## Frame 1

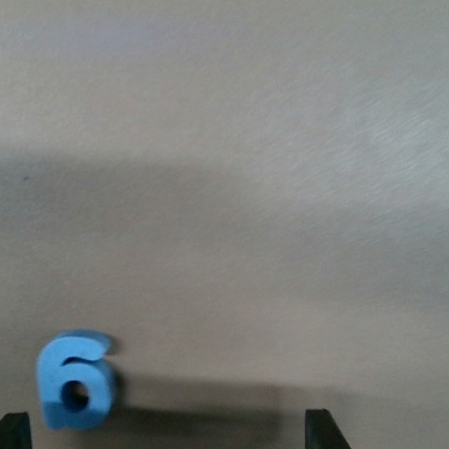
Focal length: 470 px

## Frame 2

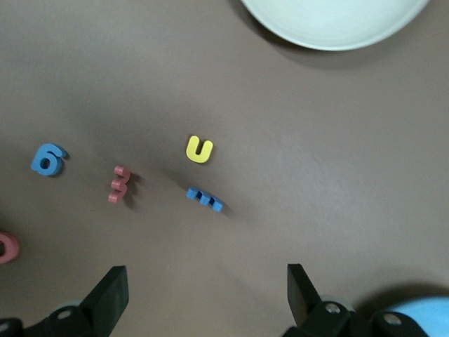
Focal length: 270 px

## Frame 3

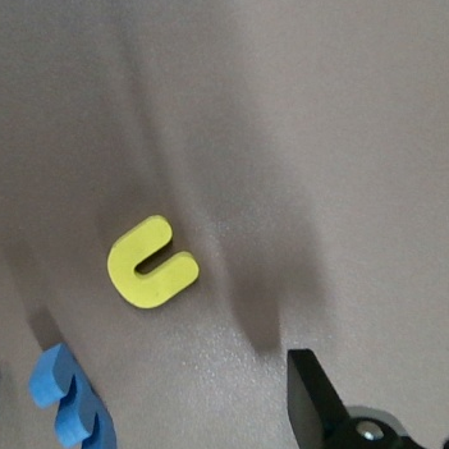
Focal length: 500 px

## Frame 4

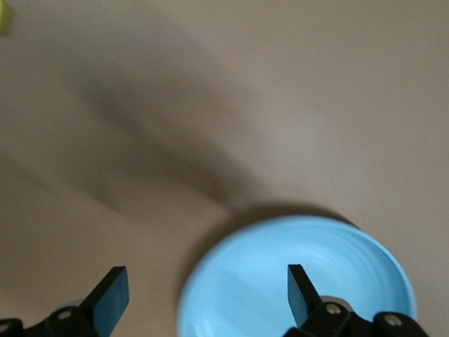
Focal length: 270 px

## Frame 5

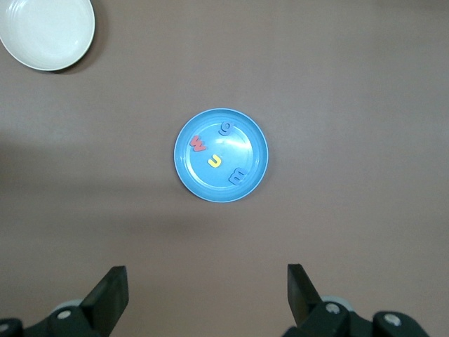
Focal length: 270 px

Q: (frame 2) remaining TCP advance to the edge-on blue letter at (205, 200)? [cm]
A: 9.8 centimeters
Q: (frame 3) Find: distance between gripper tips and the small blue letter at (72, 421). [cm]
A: 3.3 centimeters
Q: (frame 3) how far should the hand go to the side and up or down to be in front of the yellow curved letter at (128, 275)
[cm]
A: 0.3 centimeters left / 3.2 centimeters up
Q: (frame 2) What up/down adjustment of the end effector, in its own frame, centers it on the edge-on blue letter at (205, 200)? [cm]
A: 2.0 centimeters up
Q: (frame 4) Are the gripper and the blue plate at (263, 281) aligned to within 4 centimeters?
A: No
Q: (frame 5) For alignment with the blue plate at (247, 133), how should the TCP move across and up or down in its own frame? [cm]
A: 5.9 centimeters right / 8.9 centimeters up
